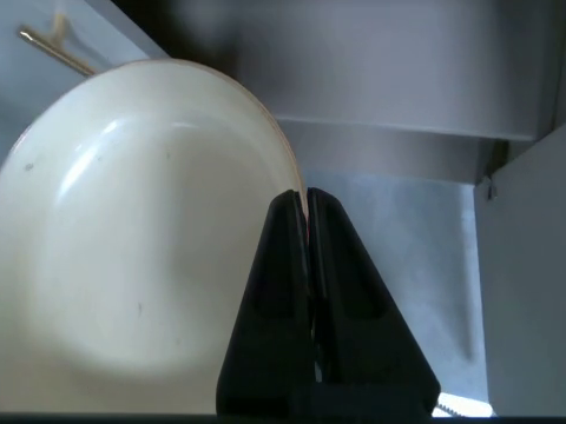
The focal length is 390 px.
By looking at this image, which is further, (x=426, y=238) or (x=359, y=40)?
(x=426, y=238)

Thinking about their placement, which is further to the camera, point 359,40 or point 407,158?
point 407,158

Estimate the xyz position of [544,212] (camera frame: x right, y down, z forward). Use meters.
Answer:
(0.309, 0.001, 0.455)

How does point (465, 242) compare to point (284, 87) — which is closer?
point (284, 87)

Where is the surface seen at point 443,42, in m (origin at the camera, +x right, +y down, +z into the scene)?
(0.208, -0.220, 0.497)

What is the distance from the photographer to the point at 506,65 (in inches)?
18.80

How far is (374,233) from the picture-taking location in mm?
874

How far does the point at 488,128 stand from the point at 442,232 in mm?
398

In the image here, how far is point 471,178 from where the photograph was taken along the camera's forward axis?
742 millimetres

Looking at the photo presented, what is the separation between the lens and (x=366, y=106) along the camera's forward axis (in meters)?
0.518

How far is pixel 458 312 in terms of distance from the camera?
83.1 cm

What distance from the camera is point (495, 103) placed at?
18.84 inches

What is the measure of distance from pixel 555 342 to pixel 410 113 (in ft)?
1.036

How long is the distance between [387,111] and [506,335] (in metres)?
0.391

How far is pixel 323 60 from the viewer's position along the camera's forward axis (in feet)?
1.752

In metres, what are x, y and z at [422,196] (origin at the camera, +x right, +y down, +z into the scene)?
(0.304, -0.034, 0.841)

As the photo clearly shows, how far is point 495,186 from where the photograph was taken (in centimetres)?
63.3

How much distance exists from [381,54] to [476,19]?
12.4 cm

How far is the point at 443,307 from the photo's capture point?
2.754ft

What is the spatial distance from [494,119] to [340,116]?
0.629 feet

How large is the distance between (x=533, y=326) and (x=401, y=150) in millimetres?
403
